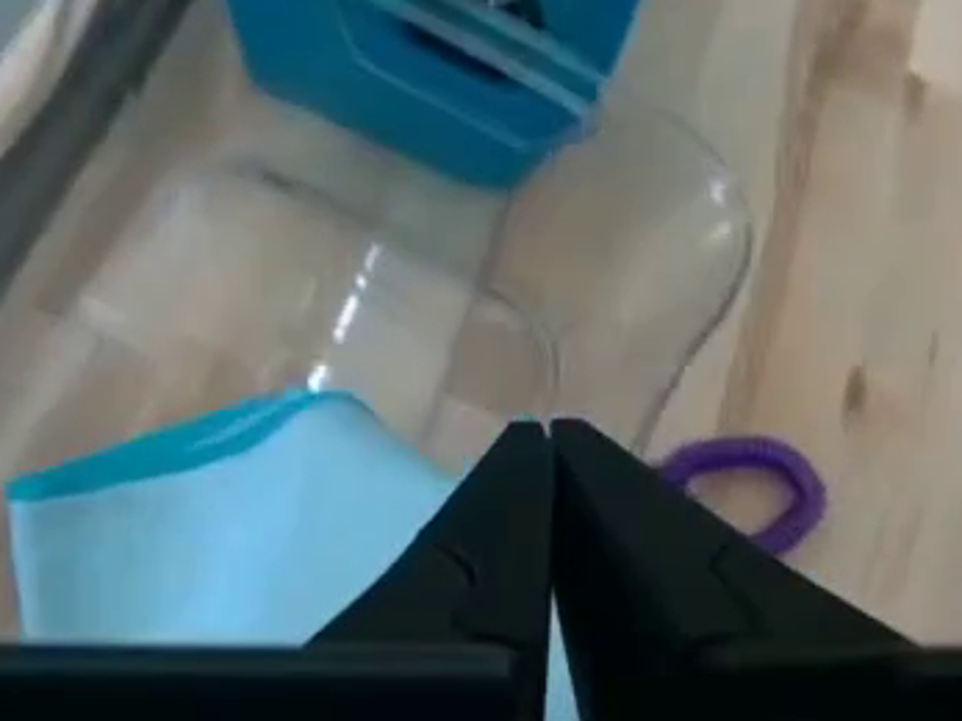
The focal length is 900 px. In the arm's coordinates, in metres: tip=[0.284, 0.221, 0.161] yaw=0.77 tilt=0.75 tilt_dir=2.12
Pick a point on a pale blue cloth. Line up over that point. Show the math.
Pale blue cloth: pixel (214, 533)
Going straight down, the gripper lands at: (395, 571)
Gap right in the image ≈ -0.050 m
Gap up in the image ≈ 0.005 m
Image right, in the arm's axes = (cos(yaw), sin(yaw)) = (cos(0.77), sin(0.77)) = (0.718, 0.696)
Image up, in the arm's axes = (-sin(yaw), cos(yaw)) = (-0.696, 0.718)
Move = gap right × image right + gap up × image up = -0.050 × (0.718, 0.696) + 0.005 × (-0.696, 0.718) = (-0.039, -0.031) m
Target = tip + move = (0.284, 0.221) + (-0.039, -0.031) = (0.245, 0.190) m
Length of the move = √((-0.039)² + (-0.031)²) = 0.050 m
Lined up before the move (within 0.02 m)? 0.050 ≥ 0.02, so no
